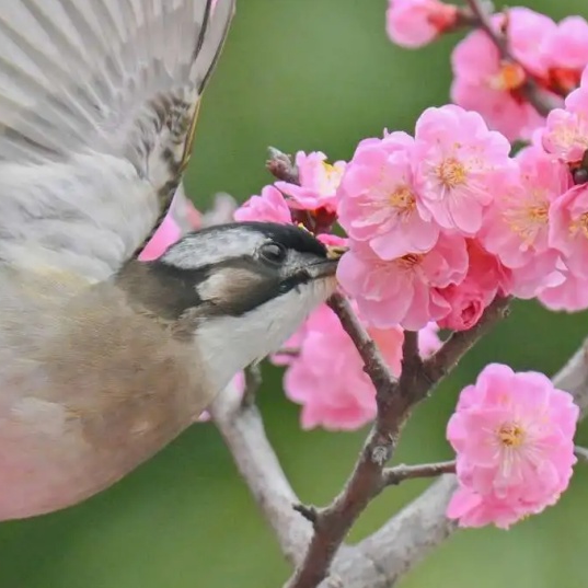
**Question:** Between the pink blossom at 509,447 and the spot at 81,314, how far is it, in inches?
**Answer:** 3.9 in.

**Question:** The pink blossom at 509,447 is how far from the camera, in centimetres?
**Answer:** 52.4 cm.

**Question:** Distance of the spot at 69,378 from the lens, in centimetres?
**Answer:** 56.3 cm.

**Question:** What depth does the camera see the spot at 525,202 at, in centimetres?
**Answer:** 50.0 cm.

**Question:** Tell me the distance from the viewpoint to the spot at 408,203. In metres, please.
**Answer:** 0.499 m.

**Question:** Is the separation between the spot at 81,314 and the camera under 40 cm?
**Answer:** Nope.

